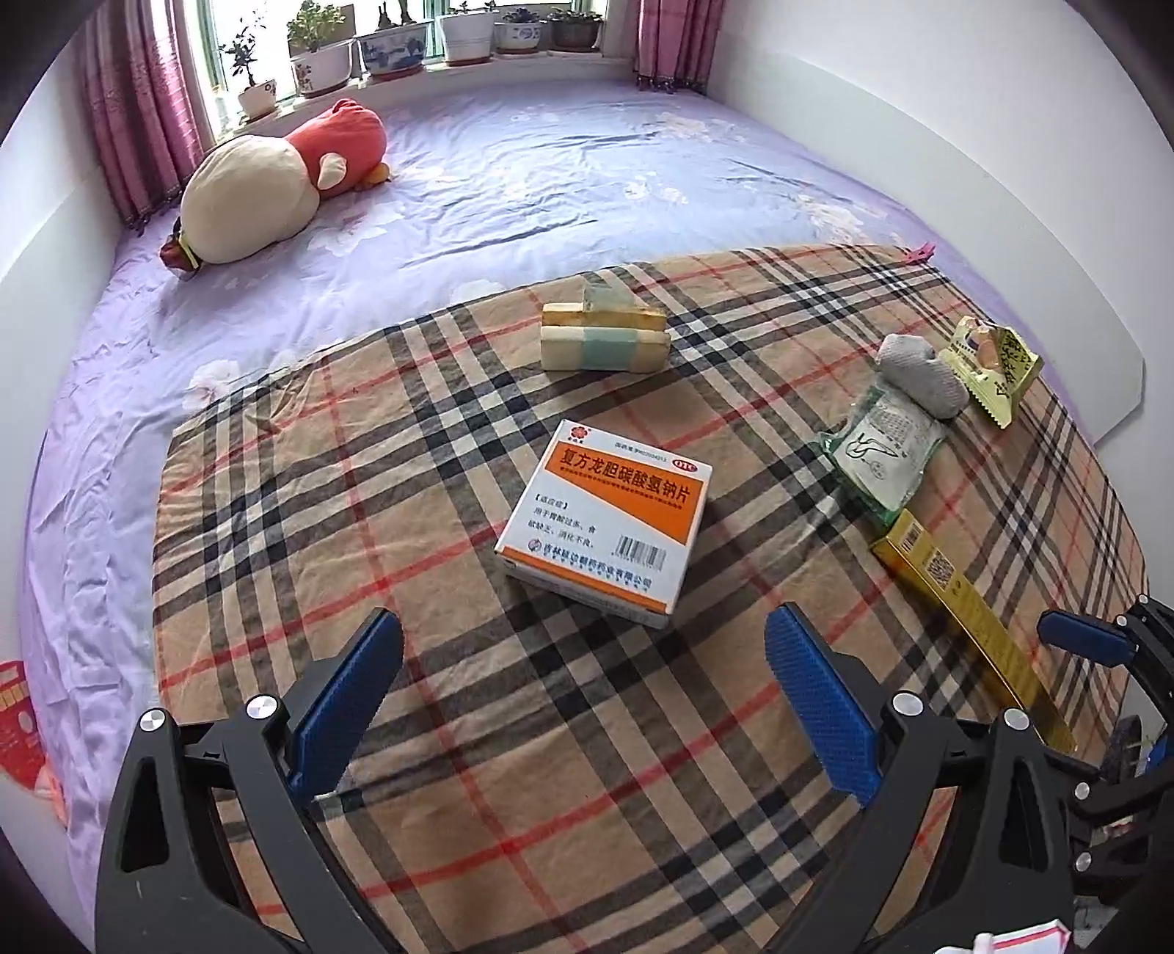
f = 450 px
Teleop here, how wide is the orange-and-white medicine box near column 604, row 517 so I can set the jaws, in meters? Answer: 0.050m
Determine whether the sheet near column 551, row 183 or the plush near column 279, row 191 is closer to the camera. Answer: the plush
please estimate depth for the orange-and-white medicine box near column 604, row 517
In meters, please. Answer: 0.123m
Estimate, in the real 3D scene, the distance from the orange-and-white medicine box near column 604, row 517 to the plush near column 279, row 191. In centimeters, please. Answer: 90.3cm
